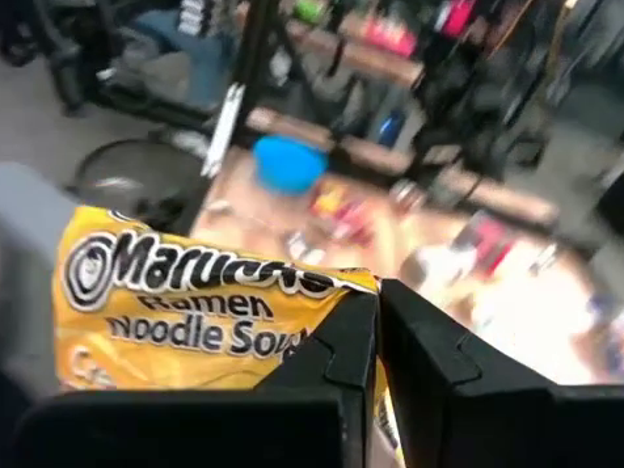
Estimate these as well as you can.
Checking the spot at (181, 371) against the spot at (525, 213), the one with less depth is the spot at (181, 371).
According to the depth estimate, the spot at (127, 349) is 10.7 centimetres from the camera.
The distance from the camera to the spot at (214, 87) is 76.6 centimetres.
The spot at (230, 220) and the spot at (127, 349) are 51.1 centimetres apart.
